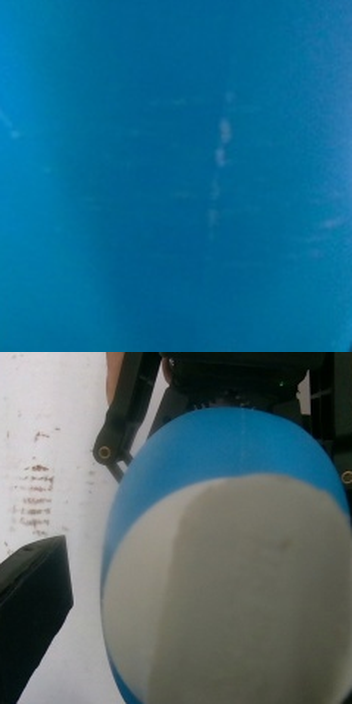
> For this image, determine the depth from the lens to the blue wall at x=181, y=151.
4.3cm.
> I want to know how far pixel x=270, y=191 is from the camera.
4.8cm.
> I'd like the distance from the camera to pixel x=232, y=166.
4.5cm.
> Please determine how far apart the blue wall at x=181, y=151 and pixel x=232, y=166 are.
0.5cm.
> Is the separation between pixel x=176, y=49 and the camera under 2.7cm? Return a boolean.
False
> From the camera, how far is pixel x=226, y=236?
5.0cm.
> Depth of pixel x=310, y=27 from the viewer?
3.9cm.
